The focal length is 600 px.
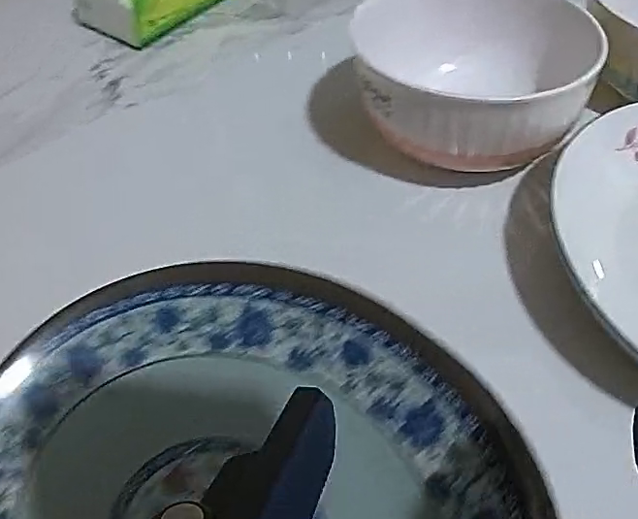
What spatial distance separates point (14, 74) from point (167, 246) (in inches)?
9.90

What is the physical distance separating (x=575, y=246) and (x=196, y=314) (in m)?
0.144

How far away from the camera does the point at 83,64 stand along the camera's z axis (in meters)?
0.386

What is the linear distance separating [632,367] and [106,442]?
0.633 ft

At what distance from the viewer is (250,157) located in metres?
0.296

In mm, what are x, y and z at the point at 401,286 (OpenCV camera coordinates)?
(33, 11, 236)

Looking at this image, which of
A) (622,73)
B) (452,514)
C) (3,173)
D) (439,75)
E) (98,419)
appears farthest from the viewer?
(3,173)

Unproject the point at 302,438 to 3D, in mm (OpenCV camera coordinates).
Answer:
(-4, 31, 101)

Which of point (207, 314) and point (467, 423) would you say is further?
point (207, 314)

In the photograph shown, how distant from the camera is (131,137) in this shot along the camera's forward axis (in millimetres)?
322

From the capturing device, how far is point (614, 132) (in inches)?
9.66

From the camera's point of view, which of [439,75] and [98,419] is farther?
[439,75]

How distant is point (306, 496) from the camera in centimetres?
9.8

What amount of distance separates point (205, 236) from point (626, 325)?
0.182m

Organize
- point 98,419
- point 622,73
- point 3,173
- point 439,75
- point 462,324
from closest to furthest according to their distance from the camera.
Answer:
1. point 98,419
2. point 462,324
3. point 622,73
4. point 439,75
5. point 3,173

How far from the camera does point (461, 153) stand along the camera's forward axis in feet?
0.779

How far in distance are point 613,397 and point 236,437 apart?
133 mm

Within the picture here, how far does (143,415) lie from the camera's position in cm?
19.8

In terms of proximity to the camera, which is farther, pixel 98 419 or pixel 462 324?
pixel 462 324

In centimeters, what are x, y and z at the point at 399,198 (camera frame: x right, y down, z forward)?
(3.6, -2.7, 26.6)

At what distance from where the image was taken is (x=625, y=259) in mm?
228

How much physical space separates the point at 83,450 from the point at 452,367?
131 millimetres

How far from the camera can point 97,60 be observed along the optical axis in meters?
0.386
